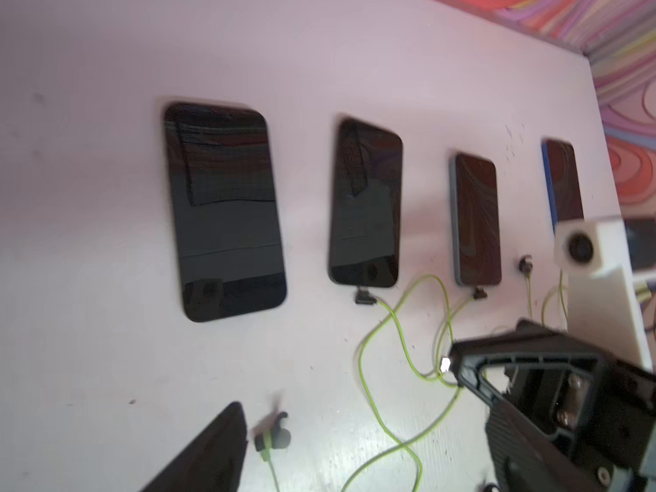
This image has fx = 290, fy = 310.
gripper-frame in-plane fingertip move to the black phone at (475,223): 13.0 cm to the right, 3.7 cm down
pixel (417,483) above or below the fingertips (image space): below
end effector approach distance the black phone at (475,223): 26.0 cm
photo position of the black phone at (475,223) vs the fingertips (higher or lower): higher
